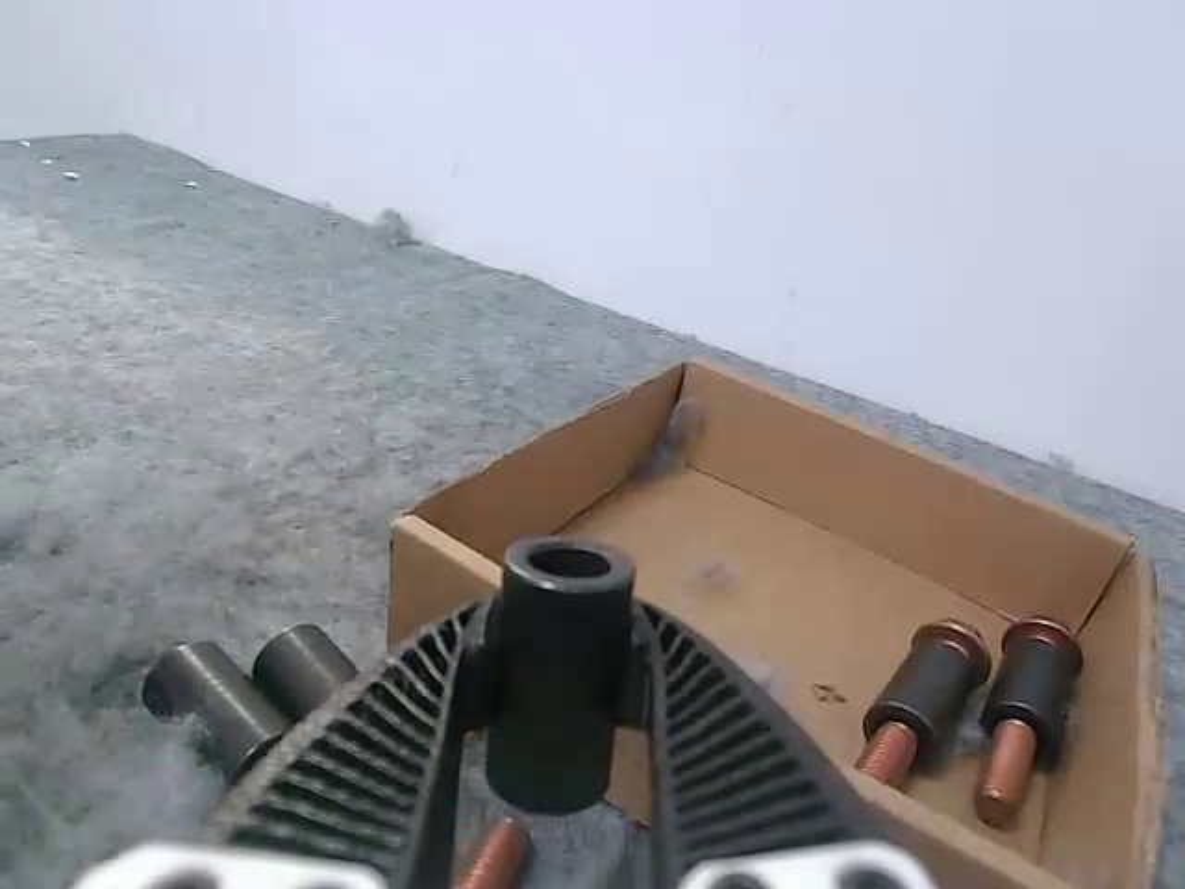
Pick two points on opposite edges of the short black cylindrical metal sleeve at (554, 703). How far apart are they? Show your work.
Physical span ~ 3.8 cm
Endpoints: (541, 814), (575, 540)
Apparent span = sqrt((575 - 541)**2 + (814 - 540)**2) = 276 px
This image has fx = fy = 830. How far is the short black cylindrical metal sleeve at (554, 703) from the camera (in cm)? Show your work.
Depth = focal length * physical span / apparent span = 830 * 3.8 / 276 = 11.4 cm
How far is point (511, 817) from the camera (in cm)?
17.3
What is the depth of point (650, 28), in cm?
39.7
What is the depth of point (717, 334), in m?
0.437
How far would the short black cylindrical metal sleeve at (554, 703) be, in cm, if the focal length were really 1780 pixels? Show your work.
Depth = focal length * physical span / apparent span = 1780 * 3.8 / 276 = 24.5 cm
